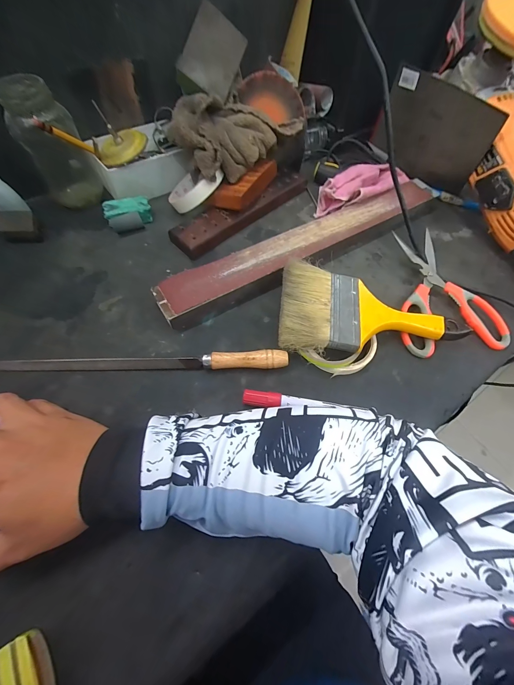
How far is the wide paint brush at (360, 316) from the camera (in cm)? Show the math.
Edge pixels: (279, 315), (445, 321)
True span across the view ≈ 19.2 cm
Span in pixels = sqrt((445 - 279)^2 + (321 - 315)^2) = 166 px
Focal length ≈ 270 px
Depth = focal length * true span / span in pixels = 270 * 19.2 / 166 = 31.2 cm
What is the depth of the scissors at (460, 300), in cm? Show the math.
Edge pixels: (427, 228), (427, 357)
True span across the view ≈ 17.2 cm
Span in pixels = 357 - 228 = 129 px
Depth = focal length * true span / span in pixels = 270 * 17.2 / 129 = 36.0 cm
